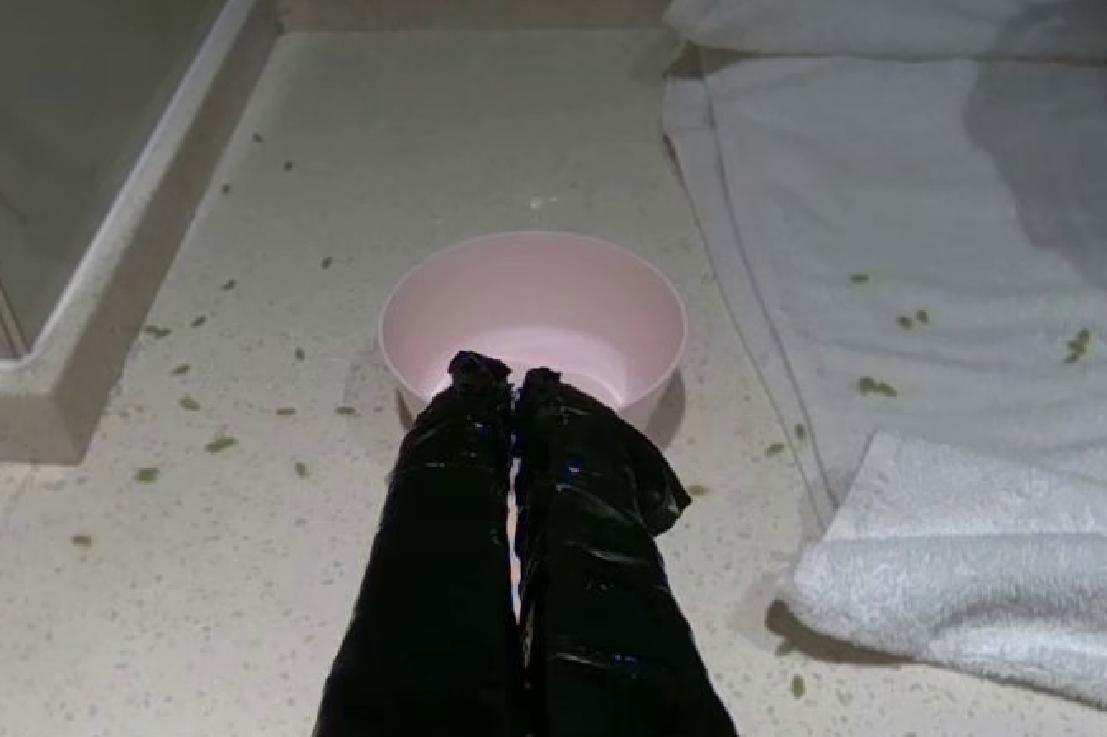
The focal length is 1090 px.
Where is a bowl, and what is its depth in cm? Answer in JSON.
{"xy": [533, 300], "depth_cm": 46.2}
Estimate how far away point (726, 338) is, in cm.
46.8
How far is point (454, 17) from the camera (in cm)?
68.0
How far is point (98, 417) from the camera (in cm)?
45.4
